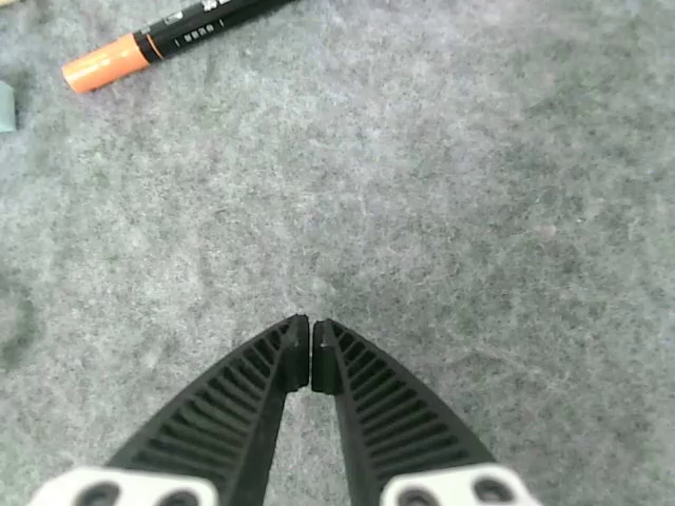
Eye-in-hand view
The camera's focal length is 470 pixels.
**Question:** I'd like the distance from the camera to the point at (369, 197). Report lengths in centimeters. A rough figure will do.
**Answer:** 15 centimeters

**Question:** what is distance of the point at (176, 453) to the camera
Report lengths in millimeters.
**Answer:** 83 millimeters

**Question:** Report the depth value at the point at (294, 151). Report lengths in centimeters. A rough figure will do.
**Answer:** 15 centimeters

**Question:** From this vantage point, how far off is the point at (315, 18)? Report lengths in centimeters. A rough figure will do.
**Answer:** 16 centimeters

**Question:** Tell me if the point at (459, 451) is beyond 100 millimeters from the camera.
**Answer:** no

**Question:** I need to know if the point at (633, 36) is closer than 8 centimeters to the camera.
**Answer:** no

